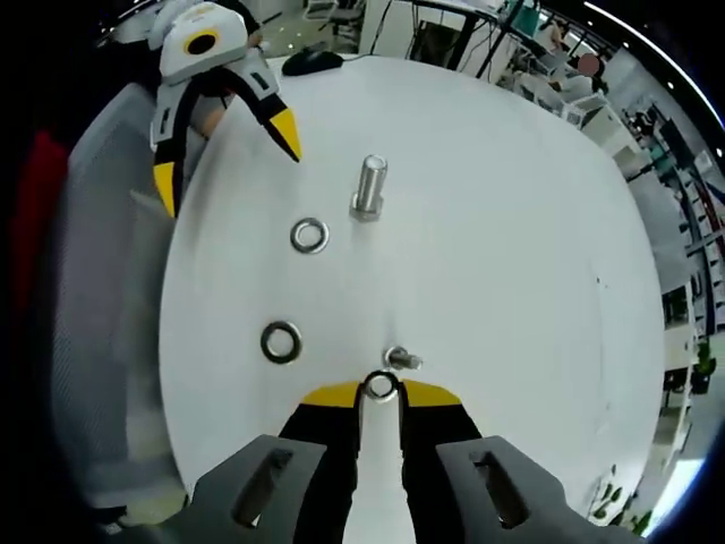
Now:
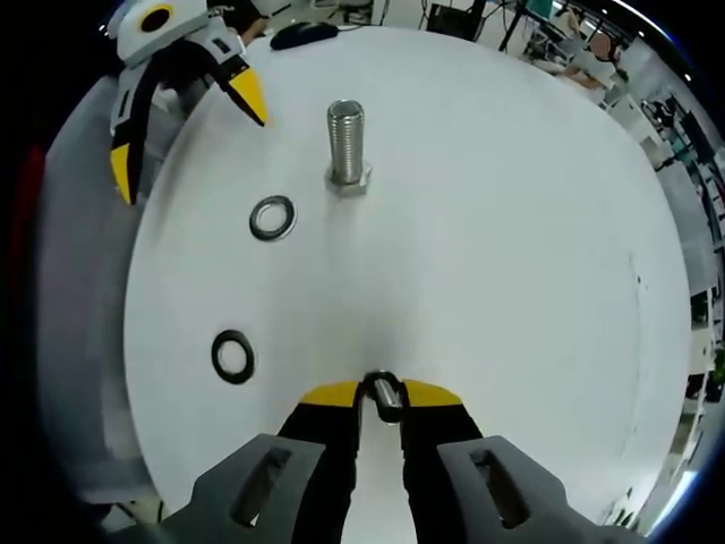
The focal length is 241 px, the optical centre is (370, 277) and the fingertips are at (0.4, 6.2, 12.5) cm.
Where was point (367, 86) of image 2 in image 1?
[375, 122]
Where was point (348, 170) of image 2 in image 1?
[368, 203]
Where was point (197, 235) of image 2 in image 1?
[239, 246]
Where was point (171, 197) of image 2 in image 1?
[204, 210]
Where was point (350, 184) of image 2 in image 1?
[369, 212]
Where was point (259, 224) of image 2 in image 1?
[299, 240]
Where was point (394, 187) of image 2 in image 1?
[403, 212]
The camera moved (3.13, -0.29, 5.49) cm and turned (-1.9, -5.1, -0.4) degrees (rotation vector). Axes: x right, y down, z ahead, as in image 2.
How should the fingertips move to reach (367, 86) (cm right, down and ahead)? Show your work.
Same point in image 1: (375, 122)
Lens distortion: significant, but it mostly cancels in the depth
Without the rotation = (375, 122) rotated by (1.9, 5.1, 0.4) degrees = (398, 110)
Parallax in x = 398 - 367 = 31 px
Pixels from centre = 398 - 370 = 28 px
Depth = (focal length · move right - pixels from centre · move ahead) / parallax = (241 · 3.13 - 28 · 5.49) / 31 = (754.33 - 153.72) / 31 = 600.61 / 31 = 19.4 cm
Right of the camera ≈ -0.3 cm
Down from the camera ≈ -20.0 cm
Offset = (right, down, depth) - fingertips = (-0.3, -20.0, 19.4) - (0.4, 6.2, 12.5) = (-0.7, -26.2, 6.9) cm
Between the fingers? no
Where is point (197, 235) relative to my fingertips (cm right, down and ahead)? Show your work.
Same point in image 1: (239, 246)
Lens distortion: too large to triangulate
Estimated depth ≈ 14.9 cm
Right of the camera ≈ -13.4 cm
Down from the camera ≈ -3.3 cm
Offset = (right, down, depth) - fingertips = (-13.4, -3.3, 14.9) - (0.4, 6.2, 12.5) = (-13.8, -9.5, 2.4) cm
Between the fingers? no
